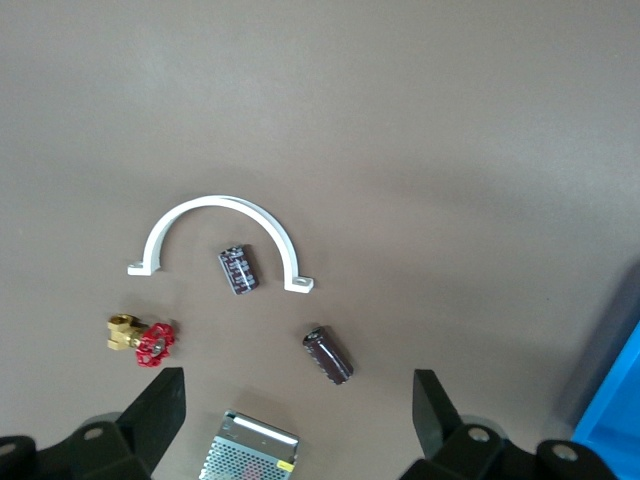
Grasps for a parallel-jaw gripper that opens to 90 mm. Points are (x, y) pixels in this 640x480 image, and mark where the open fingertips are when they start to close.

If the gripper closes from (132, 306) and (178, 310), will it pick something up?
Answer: No

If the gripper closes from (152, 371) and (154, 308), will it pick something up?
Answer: Yes

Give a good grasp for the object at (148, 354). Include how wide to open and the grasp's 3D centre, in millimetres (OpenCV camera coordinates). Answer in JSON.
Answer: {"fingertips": [[131, 325], [186, 357]], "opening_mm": 72, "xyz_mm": [-188, 111, 443]}

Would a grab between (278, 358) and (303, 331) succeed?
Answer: No

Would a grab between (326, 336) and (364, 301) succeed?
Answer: No

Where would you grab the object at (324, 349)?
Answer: [[313, 362], [345, 341]]

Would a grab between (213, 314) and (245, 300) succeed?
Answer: No

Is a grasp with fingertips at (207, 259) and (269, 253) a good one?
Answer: Yes

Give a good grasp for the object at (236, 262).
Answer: [[223, 273], [261, 259]]

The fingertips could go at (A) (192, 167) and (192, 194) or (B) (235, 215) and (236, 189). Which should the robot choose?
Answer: B

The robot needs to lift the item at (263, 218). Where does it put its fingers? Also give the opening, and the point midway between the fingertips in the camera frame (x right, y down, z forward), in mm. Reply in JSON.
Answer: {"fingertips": [[223, 185], [223, 212]], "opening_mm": 29, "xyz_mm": [-104, -47, 406]}

